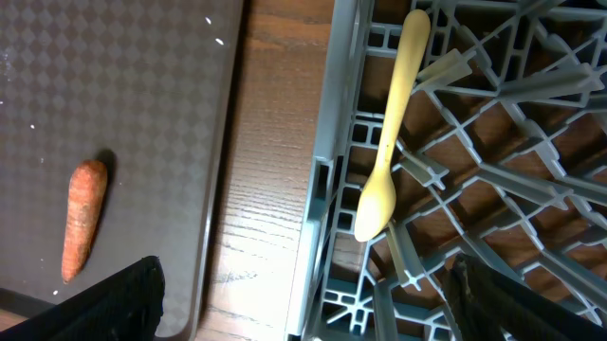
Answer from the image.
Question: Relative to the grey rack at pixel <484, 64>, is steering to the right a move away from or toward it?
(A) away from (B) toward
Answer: (B)

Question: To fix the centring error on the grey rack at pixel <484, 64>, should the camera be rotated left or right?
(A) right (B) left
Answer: (A)

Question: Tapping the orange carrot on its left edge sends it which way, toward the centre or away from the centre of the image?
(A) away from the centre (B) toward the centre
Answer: (B)

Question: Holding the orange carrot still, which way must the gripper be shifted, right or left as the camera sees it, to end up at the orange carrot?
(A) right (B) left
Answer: (B)

